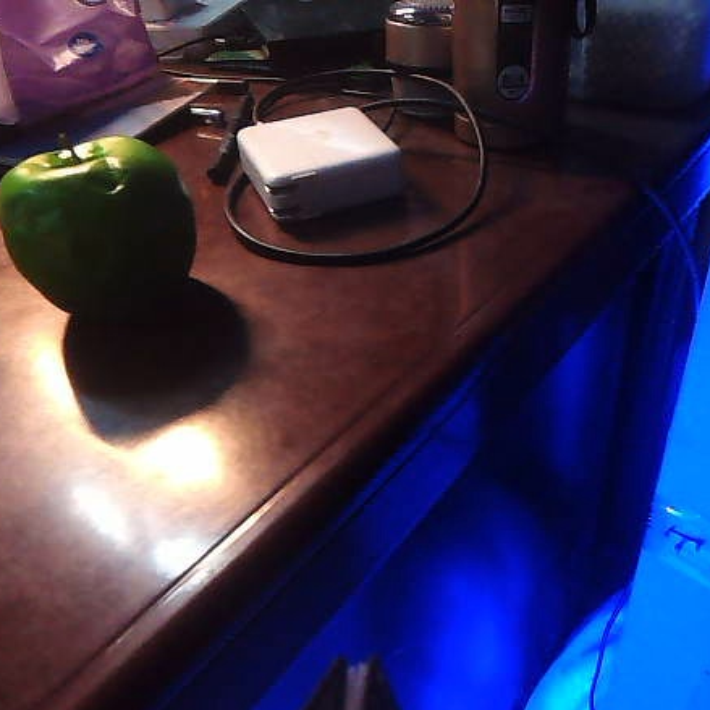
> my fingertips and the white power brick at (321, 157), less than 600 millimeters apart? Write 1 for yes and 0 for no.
1
